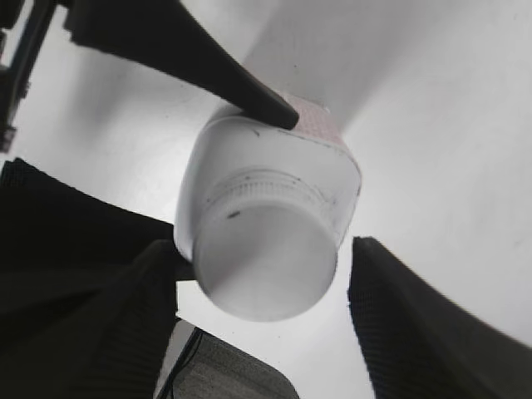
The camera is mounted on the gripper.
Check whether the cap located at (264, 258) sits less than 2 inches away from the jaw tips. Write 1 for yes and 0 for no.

1

